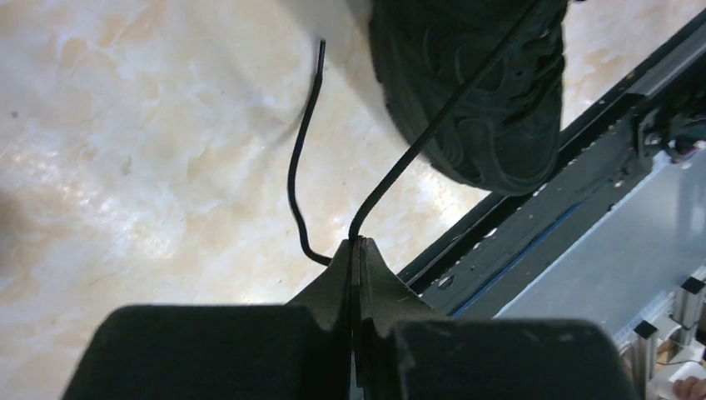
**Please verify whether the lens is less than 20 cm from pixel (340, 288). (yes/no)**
Yes

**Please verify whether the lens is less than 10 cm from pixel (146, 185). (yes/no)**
No

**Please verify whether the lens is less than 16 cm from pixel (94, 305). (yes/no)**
No

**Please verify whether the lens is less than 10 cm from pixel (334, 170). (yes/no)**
No

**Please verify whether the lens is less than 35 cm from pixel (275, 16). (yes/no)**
Yes

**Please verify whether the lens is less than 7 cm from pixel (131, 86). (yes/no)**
No

